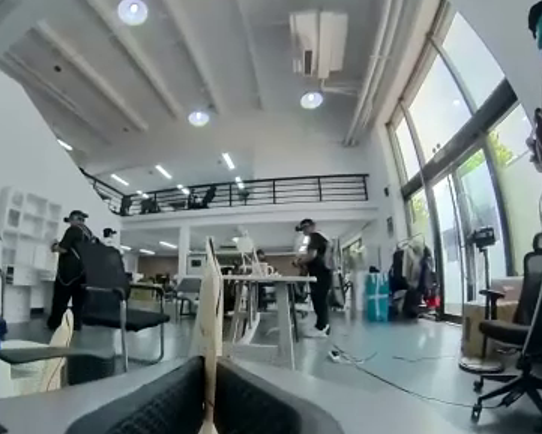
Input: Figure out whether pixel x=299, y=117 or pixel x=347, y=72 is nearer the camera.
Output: Pixel x=347, y=72
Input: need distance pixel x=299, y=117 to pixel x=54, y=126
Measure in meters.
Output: 7.2 m
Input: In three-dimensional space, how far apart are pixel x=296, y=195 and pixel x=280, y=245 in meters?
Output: 1.7 m
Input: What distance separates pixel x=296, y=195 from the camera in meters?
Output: 5.9 m
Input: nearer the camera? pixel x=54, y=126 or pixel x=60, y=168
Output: Pixel x=60, y=168
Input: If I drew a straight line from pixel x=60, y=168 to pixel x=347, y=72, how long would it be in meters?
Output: 6.1 m
